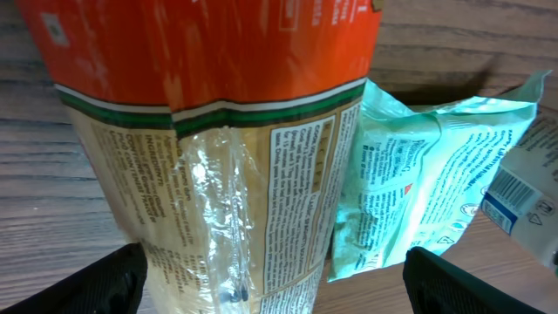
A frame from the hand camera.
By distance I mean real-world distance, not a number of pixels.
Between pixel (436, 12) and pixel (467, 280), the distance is 9.0 cm.
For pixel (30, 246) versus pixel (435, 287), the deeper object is pixel (30, 246).
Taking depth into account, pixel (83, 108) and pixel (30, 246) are 8.7 cm apart.
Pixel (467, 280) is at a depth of 6.8 cm.
